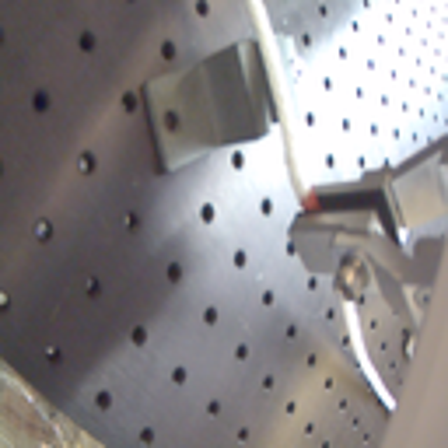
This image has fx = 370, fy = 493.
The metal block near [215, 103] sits 0.153 m from the camera.
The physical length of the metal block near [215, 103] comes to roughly 0.047 m.
